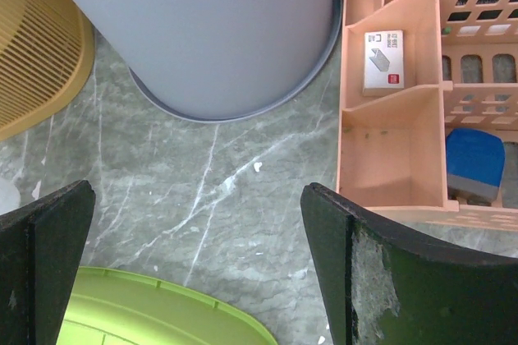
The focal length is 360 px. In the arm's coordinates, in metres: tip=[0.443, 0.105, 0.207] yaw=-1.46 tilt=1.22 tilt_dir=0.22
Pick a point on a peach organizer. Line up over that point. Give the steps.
Peach organizer: pixel (470, 11)
Going straight down, the gripper lands at: (267, 232)
Error right in the image: about 0.176 m
Error up in the image: about 0.157 m
Image right, in the arm's axes = (cos(yaw), sin(yaw)) = (cos(-1.46), sin(-1.46)) = (0.111, -0.994)
Image up, in the arm's axes = (-sin(yaw), cos(yaw)) = (0.994, 0.111)
Move = error right * image right + error up * image up = 0.176 * (0.111, -0.994) + 0.157 * (0.994, 0.111) = (0.176, -0.158) m
Target = tip + move = (0.443, 0.105) + (0.176, -0.158) = (0.619, -0.053) m
Length of the move = sqrt(0.176^2 + (-0.158)^2) = 0.237 m
Lined up before moving (within 0.02 m)? 0.237 >= 0.02, so no
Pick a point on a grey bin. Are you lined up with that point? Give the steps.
Grey bin: pixel (217, 20)
Going straight down, the gripper lands at: (267, 232)
Error right in the image: about -0.006 m
Error up in the image: about 0.128 m
Image right, in the arm's axes = (cos(yaw), sin(yaw)) = (cos(-1.46), sin(-1.46)) = (0.111, -0.994)
Image up, in the arm's axes = (-sin(yaw), cos(yaw)) = (0.994, 0.111)
Move = error right * image right + error up * image up = -0.006 * (0.111, -0.994) + 0.128 * (0.994, 0.111) = (0.127, 0.020) m
Target = tip + move = (0.443, 0.105) + (0.127, 0.020) = (0.570, 0.125) m
Length of the move = sqrt(0.127^2 + 0.020^2) = 0.129 m
Lined up (within 0.02 m)? 0.129 >= 0.02, so no
